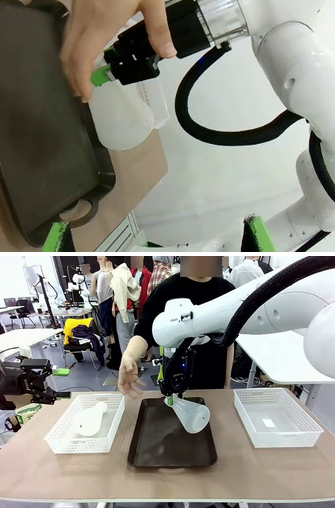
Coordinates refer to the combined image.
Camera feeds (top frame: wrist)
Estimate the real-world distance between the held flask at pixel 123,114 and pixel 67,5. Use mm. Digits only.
344
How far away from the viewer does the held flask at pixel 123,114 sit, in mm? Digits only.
469
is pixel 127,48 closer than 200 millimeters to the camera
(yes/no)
No
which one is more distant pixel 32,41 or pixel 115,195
pixel 115,195
